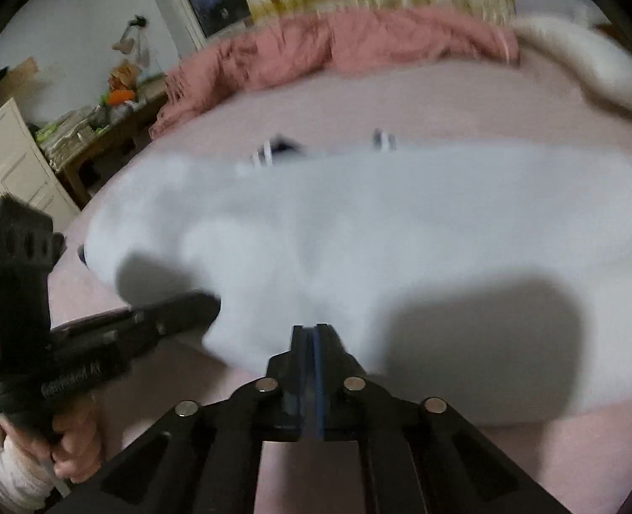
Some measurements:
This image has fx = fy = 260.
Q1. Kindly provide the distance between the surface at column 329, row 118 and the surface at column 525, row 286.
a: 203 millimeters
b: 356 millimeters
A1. b

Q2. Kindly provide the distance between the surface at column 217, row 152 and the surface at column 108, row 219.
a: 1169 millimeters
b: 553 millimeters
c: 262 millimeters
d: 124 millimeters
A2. c

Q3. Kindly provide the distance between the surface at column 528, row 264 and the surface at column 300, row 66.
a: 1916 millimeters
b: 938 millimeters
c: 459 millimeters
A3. b

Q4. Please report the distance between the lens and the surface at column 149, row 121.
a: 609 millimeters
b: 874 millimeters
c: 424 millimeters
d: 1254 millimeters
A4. d

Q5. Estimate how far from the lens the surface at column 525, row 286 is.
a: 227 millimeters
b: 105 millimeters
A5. b

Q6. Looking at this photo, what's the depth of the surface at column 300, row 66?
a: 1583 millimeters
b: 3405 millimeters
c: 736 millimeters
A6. c

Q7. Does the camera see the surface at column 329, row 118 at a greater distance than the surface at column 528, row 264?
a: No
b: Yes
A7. b

